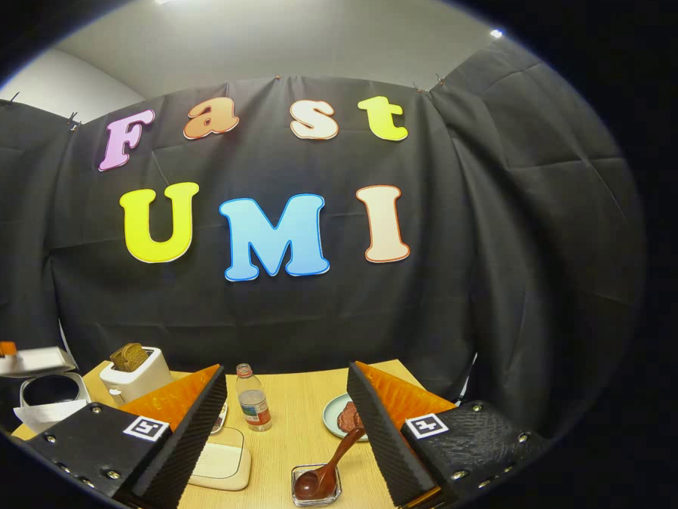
Of the bottle at pixel (x=254, y=400) and the worktop at pixel (x=284, y=411), the camera is closer to the bottle.
From the lens, pixel (x=283, y=399) is about 55.0 centimetres away.
The distance between the lens and pixel (x=157, y=231) is 68.6 centimetres.
